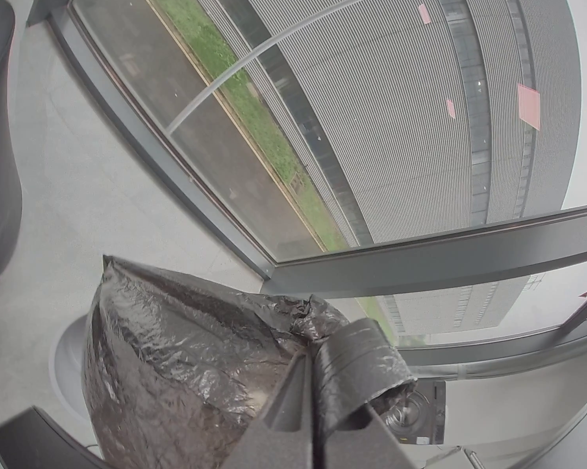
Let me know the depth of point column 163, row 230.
56.9 centimetres.
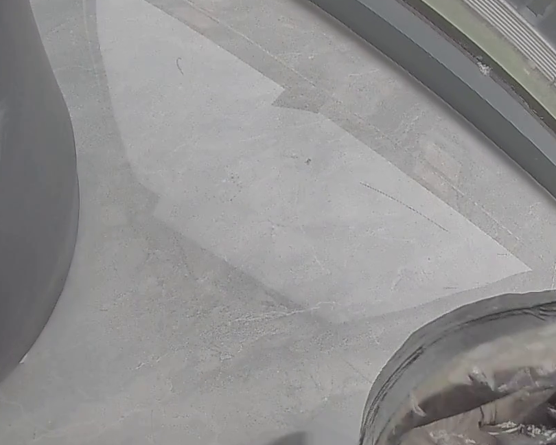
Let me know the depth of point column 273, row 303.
31.3 centimetres.
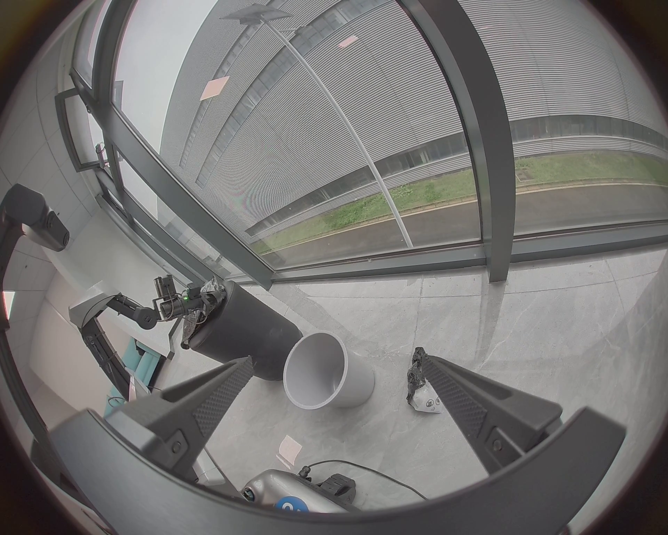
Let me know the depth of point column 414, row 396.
41.5 centimetres.
